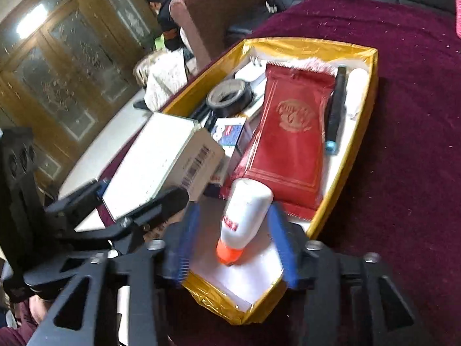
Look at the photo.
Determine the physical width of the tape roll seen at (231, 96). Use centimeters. 5.3 centimeters
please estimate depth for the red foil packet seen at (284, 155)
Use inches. 5.8 inches
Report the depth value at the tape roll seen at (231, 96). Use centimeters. 23.5 centimeters
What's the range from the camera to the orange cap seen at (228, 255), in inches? 5.2 inches
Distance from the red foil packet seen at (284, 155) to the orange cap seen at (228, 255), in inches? 3.3 inches
